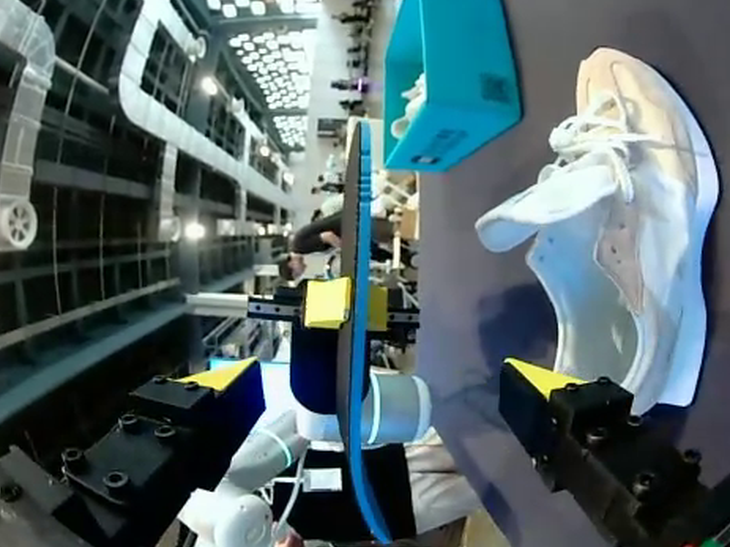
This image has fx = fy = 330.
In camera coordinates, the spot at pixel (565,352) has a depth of 206 mm.
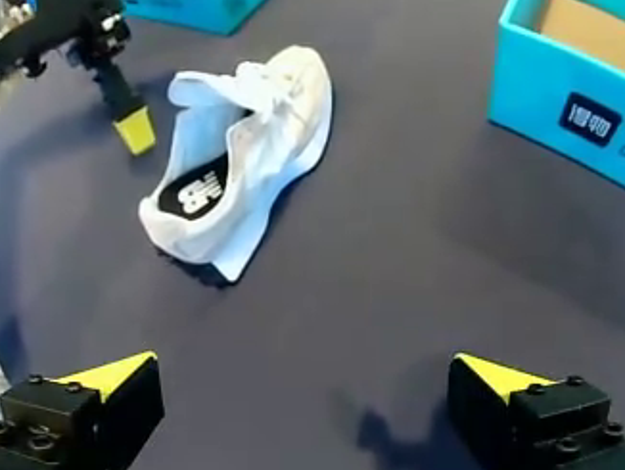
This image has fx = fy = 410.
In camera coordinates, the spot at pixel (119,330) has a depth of 437 mm.
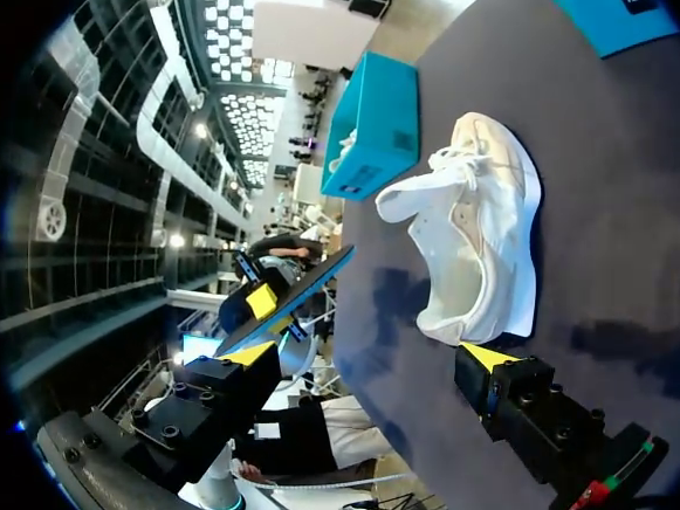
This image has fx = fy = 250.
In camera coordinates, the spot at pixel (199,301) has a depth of 6097 mm.
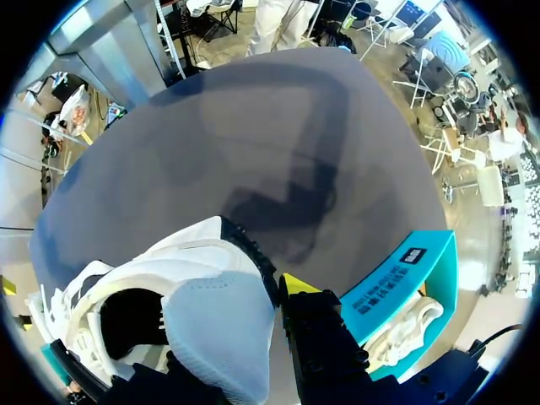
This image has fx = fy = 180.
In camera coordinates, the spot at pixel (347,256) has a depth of 342 mm.
